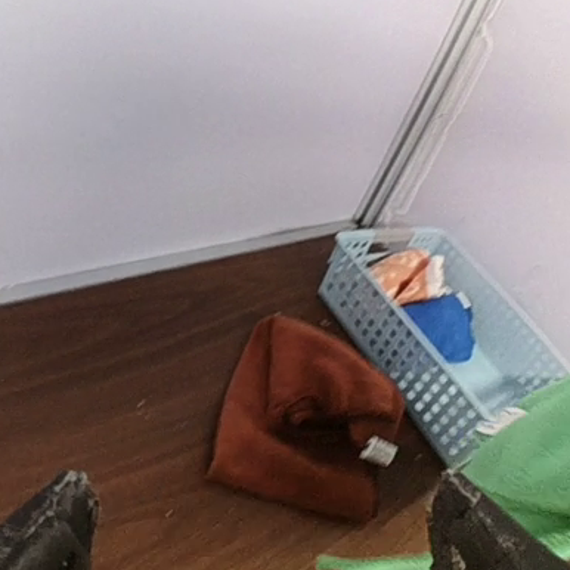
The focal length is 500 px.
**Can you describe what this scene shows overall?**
A dark wood-grain surface meets pale walls in a corner, with a light blue perforated plastic basket holding a few pieces of cloth. A rust-brown cloth with a white tag lies crumpled beside it, and some green fabric is at the lower right. Two dark gripper tips show at the bottom edge.

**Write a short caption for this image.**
Cloths in and around a corner basket

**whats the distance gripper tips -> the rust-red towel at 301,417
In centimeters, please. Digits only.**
32.8

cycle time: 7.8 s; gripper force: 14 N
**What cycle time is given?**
7.8 s

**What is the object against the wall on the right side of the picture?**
It is a light blue plastic basket with holes in its sides.

